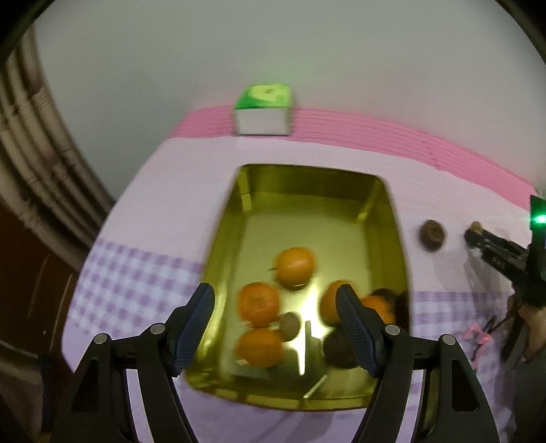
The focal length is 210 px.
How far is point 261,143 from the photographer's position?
1.133ft

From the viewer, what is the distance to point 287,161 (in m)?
0.312

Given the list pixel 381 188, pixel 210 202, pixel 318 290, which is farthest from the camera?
pixel 210 202

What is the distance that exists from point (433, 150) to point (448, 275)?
30.1 centimetres

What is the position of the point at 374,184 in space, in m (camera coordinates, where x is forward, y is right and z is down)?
(0.229, 0.119, -0.044)

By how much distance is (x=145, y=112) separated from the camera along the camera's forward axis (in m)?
0.468

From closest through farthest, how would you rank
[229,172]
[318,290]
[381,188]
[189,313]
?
[189,313] < [318,290] < [381,188] < [229,172]

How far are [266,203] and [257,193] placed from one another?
0.020 meters

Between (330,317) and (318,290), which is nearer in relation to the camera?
(330,317)

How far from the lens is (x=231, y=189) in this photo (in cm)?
21.5

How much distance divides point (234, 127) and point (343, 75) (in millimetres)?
250

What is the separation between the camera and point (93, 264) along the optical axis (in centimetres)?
21.6

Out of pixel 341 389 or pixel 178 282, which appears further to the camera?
pixel 178 282

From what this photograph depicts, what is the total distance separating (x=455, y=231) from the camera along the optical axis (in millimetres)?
229

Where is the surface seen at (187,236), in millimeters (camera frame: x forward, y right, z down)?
(237, -101, 17)

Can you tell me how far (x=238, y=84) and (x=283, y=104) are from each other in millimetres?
170

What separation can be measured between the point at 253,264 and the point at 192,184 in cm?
15.7

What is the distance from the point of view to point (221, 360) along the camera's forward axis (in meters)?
0.158

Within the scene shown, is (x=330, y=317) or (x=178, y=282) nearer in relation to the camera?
(x=330, y=317)

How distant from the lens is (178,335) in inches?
2.66

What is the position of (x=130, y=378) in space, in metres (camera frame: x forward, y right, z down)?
(0.137, -0.149, 0.159)

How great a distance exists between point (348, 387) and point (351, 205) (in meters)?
0.205

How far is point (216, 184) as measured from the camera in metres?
0.287
